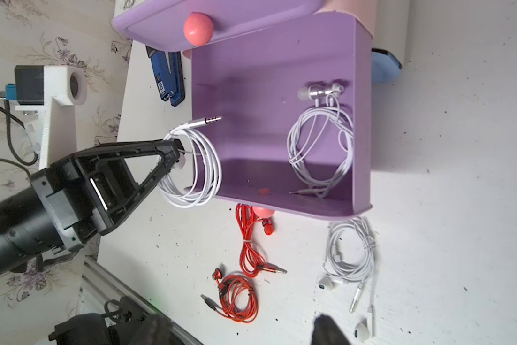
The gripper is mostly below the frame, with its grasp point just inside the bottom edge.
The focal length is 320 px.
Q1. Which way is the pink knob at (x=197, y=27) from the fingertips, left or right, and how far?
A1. 0.028 m left

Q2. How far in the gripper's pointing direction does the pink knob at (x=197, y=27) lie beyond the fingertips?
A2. 0.192 m

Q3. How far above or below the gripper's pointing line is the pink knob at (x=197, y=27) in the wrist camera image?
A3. 0.059 m up

